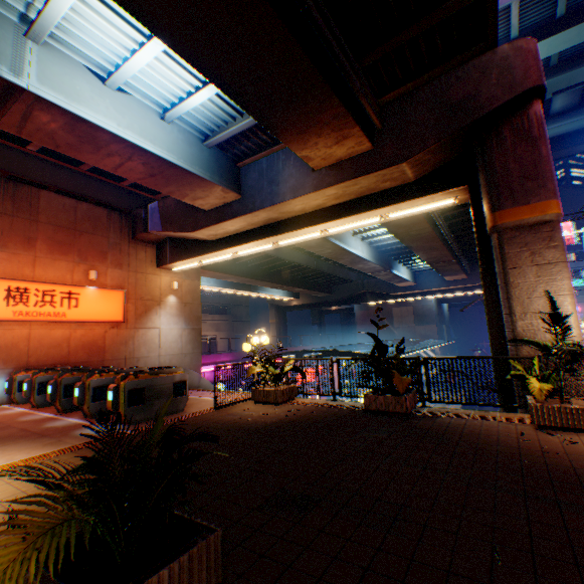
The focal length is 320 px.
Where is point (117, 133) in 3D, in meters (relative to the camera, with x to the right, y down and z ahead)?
(-4.80, -4.36, 8.60)

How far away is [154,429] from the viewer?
270cm

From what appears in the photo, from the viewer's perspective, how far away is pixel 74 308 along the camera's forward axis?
1393cm

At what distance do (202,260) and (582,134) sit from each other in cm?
5123

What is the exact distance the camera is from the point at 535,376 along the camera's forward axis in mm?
6504

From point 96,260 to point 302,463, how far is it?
1457cm

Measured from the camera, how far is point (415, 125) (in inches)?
370

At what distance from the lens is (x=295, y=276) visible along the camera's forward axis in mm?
37572

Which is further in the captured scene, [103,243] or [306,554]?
[103,243]

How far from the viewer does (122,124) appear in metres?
8.76

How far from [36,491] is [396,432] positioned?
19.4ft

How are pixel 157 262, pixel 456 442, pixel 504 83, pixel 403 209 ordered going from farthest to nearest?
pixel 157 262
pixel 403 209
pixel 504 83
pixel 456 442

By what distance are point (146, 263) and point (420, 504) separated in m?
17.1

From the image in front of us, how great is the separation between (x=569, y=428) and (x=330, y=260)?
26.4 meters

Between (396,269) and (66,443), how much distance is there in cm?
3067

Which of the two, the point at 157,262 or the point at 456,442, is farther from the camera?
the point at 157,262

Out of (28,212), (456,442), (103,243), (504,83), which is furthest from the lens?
(103,243)

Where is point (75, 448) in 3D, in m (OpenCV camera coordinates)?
(-4.16, 3.01, 6.10)

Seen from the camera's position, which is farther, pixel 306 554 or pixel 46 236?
pixel 46 236

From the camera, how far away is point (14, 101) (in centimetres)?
718

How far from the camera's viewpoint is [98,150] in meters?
9.23

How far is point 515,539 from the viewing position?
3045 mm

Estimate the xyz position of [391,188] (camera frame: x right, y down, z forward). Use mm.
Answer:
(3398, -3563, 11101)
